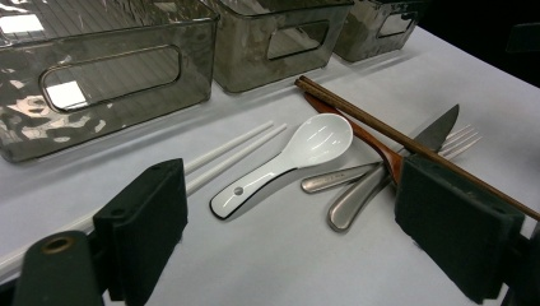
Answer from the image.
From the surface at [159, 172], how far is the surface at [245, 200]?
0.107 metres
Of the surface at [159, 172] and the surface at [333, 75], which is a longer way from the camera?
the surface at [333, 75]
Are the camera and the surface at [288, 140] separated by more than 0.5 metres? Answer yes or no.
no
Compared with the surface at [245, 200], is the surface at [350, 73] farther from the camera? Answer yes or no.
yes
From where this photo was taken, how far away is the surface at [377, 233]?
0.197 metres
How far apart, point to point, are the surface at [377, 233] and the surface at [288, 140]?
0.102 metres
